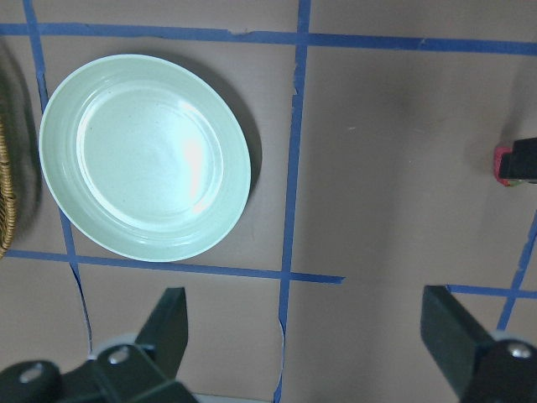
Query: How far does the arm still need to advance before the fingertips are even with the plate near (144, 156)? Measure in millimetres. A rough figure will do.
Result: 228
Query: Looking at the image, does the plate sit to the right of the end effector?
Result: no
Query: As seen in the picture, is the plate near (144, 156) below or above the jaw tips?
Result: above
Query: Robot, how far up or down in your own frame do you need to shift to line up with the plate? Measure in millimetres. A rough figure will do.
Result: up 34
